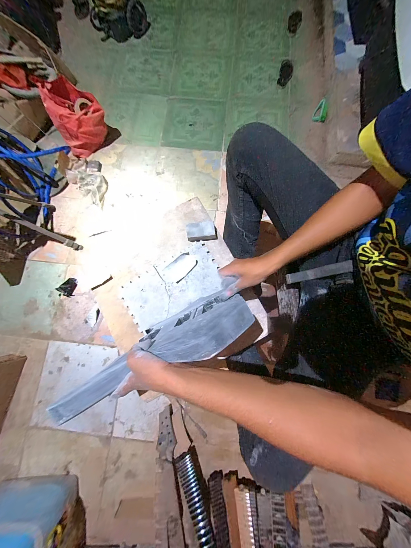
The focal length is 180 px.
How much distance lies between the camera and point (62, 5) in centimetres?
116.5

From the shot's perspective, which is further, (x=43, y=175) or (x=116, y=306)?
(x=43, y=175)

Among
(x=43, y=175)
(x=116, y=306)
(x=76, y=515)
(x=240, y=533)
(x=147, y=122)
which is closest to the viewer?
(x=116, y=306)

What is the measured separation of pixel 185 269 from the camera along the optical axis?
22.66 inches

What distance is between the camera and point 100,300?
576mm

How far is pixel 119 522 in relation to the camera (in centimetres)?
77.1

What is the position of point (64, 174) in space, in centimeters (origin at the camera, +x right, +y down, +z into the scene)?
(-78.6, -55.4, 102.6)

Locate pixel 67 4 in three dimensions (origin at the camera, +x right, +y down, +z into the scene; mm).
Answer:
(-867, -1692, 1157)

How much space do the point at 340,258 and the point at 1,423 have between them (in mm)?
1501

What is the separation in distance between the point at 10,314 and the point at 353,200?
4.753 ft

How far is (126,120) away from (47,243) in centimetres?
89.9

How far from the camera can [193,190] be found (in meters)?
1.077

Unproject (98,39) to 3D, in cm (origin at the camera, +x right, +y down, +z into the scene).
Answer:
(-71.7, -157.8, 124.0)

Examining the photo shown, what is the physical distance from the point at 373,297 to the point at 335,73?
155.0cm

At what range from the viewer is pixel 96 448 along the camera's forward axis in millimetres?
849

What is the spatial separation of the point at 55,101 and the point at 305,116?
1367 mm

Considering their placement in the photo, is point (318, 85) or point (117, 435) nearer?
point (117, 435)

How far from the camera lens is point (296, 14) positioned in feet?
3.952

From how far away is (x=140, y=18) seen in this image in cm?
116.6

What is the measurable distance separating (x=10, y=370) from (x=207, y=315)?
1.085m

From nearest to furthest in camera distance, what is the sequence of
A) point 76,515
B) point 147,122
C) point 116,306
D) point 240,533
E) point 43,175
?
point 116,306 < point 240,533 < point 76,515 < point 43,175 < point 147,122

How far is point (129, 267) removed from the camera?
591mm

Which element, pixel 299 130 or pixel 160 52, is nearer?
pixel 299 130
